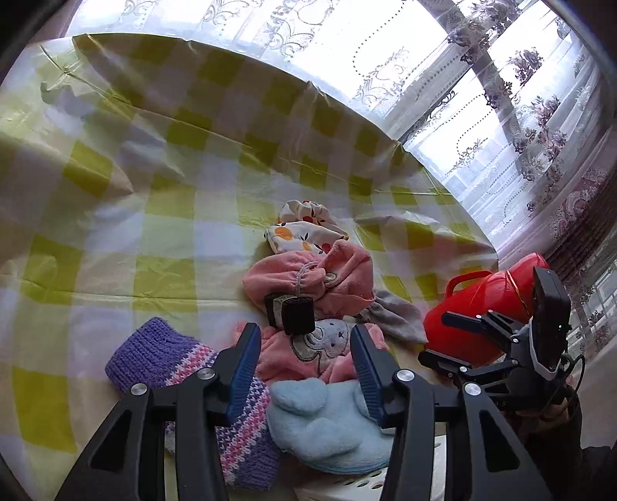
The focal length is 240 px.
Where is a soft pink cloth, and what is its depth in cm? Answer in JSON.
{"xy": [337, 280], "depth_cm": 21.4}
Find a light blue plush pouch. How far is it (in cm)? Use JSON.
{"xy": [318, 421], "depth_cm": 11.6}
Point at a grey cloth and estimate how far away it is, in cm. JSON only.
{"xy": [397, 317], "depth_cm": 29.1}
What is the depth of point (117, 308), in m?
0.140
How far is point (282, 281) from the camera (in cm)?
20.7
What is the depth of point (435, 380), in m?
0.286
